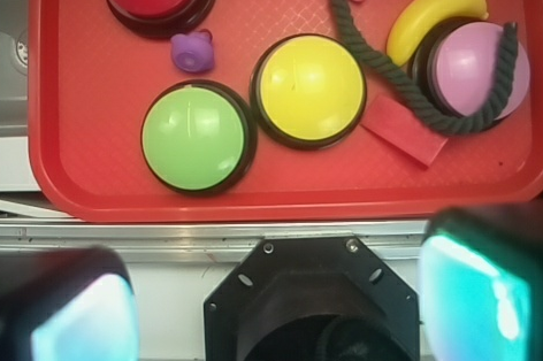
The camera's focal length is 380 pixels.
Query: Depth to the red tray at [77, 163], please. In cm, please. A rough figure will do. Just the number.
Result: 29
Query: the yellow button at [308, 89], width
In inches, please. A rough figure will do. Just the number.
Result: 3
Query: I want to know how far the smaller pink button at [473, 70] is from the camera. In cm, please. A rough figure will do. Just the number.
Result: 26
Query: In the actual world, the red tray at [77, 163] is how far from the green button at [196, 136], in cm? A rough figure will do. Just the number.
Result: 11
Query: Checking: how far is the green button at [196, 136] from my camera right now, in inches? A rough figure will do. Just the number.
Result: 10
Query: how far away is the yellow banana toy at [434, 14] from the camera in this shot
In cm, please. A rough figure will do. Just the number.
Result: 27
